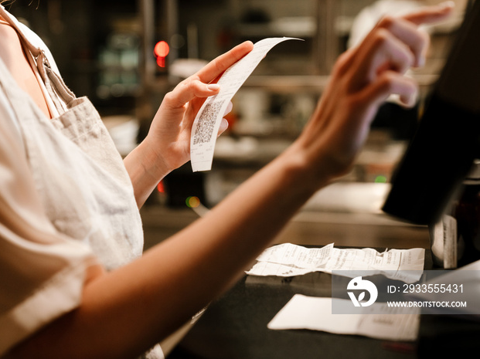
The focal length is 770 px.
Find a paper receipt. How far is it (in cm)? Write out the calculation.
Location: (220, 103)
Endpoints: (192, 170), (265, 38)
Size in the image = √((265 - 192)² + (170 - 38)²) = 151 px
True size ≈ 15.2 cm
Depth = focal length · true size / size in the image = 770 · 15.2 / 151 = 77.5 cm
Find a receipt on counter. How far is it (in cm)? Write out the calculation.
Location: (339, 262)
Endpoints: (257, 260), (423, 263)
Size in the image = √((423 - 257)² + (263 - 260)²) = 166 px
True size ≈ 19.0 cm
Depth = focal length · true size / size in the image = 770 · 19.0 / 166 = 88.1 cm
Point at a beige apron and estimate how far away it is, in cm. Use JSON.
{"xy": [79, 169], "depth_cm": 69.6}
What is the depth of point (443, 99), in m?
0.657
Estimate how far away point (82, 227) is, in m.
0.670
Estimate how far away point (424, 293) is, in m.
0.758
